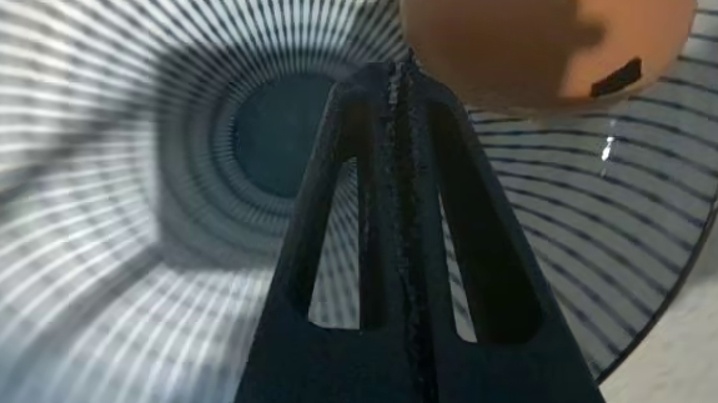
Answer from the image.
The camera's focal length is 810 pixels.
depth of the spot at (131, 332) = 19.4 cm
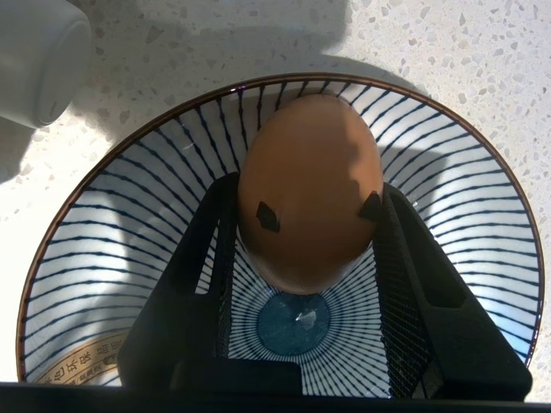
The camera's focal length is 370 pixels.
depth of the egg at pixel (310, 189) = 9.7 cm
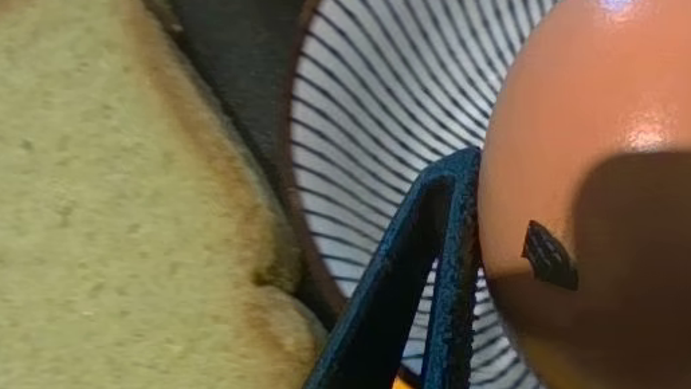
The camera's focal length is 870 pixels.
depth of the spot at (199, 144) = 18.5 cm
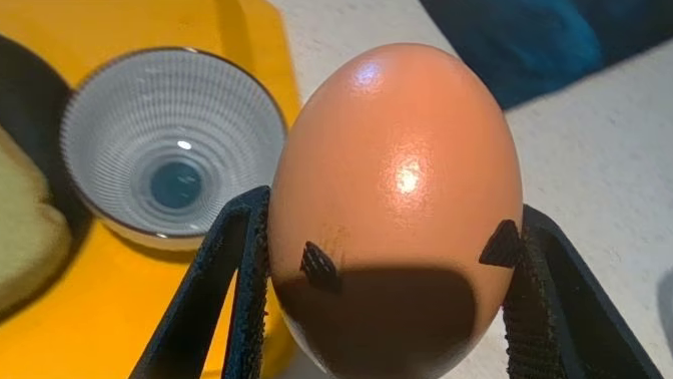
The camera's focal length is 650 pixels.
depth of the spot at (647, 240) = 45.9 cm
